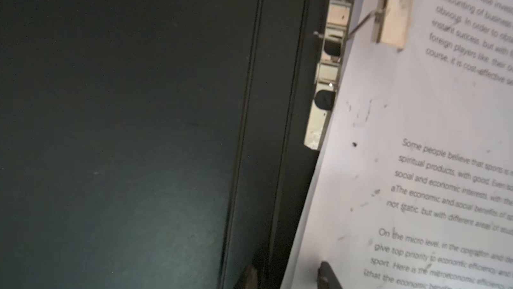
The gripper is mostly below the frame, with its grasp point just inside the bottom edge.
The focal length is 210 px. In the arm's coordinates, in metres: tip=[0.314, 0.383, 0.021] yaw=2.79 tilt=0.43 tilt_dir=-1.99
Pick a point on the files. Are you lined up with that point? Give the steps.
Files: pixel (457, 165)
Where the gripper would land: (282, 272)
Error right in the picture ≈ 0.082 m
Error up in the picture ≈ 0.045 m
Picture right, in the arm's axes = (cos(yaw), sin(yaw)) = (cos(2.79), sin(2.79)) = (-0.939, 0.344)
Picture up, in the arm's axes = (-sin(yaw), cos(yaw)) = (-0.344, -0.939)
Move = error right · picture right + error up · picture up = 0.082 · (-0.939, 0.344) + 0.045 · (-0.344, -0.939) = (-0.092, -0.014) m
Target = tip + move = (0.314, 0.383) + (-0.092, -0.014) = (0.222, 0.369) m
Distance to move = √((-0.092)² + (-0.014)²) = 0.093 m
Lined up (within 0.02 m)? 0.093 ≥ 0.02, so no
